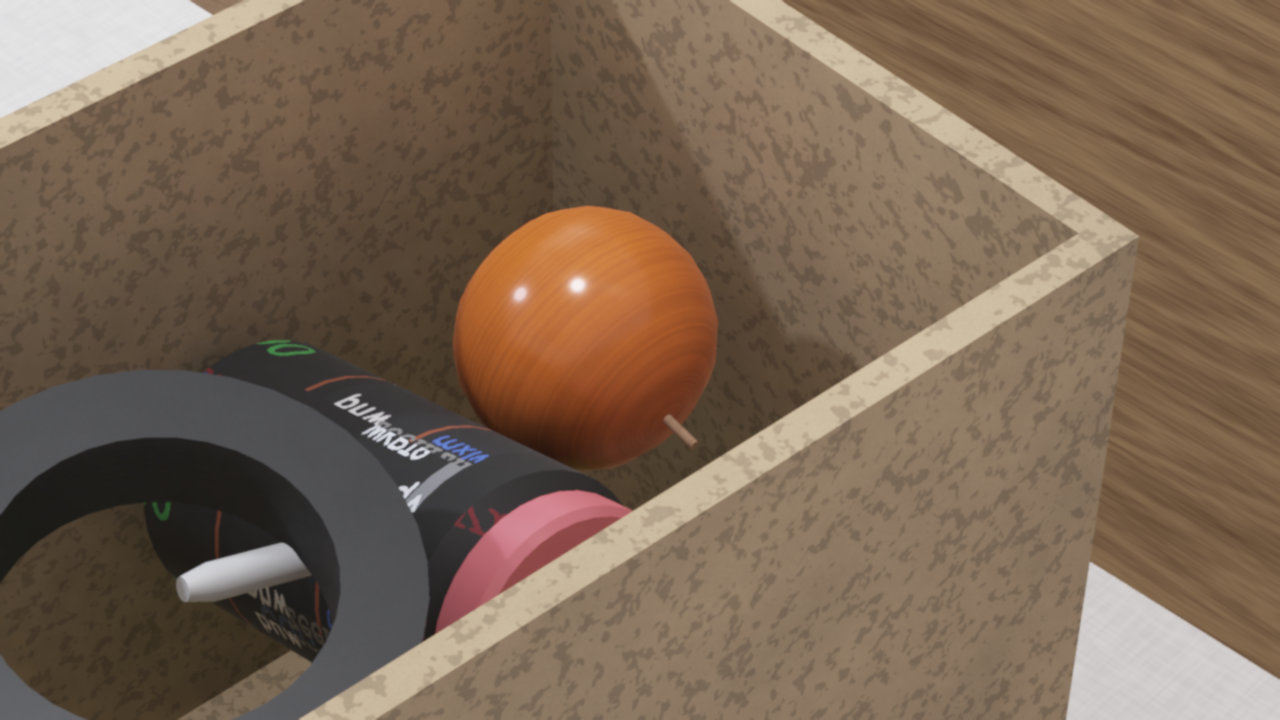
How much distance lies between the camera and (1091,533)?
30.85 inches

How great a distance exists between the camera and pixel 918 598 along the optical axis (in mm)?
740

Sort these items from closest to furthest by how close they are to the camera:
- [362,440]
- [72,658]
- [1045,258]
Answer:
[1045,258] → [362,440] → [72,658]

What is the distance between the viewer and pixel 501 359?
77.4 centimetres

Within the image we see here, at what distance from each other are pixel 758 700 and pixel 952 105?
2.160ft

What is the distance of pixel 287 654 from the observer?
3.010 feet

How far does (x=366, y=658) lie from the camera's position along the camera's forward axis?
0.682 meters

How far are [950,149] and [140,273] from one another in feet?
0.660

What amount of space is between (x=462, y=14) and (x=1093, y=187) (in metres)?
0.531

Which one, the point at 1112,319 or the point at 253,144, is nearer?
the point at 1112,319

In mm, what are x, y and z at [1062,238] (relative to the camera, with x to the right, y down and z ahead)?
(94, -27, 726)

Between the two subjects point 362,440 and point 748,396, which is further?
point 748,396

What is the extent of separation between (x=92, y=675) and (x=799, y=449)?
0.271 m

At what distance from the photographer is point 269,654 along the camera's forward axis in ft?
2.994

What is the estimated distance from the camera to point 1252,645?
1.379 m

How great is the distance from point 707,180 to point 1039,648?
0.475ft

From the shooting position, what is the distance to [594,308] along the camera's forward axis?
0.767m

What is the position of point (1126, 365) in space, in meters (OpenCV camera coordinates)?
(0.201, 0.002, 1.345)

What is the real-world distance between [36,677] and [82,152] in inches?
6.36

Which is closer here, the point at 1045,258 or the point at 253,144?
the point at 1045,258

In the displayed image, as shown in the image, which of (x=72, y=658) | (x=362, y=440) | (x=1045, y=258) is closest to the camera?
(x=1045, y=258)

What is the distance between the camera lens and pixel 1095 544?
1.419 metres

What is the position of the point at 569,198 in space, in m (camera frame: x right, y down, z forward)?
(-0.019, -0.044, 0.884)
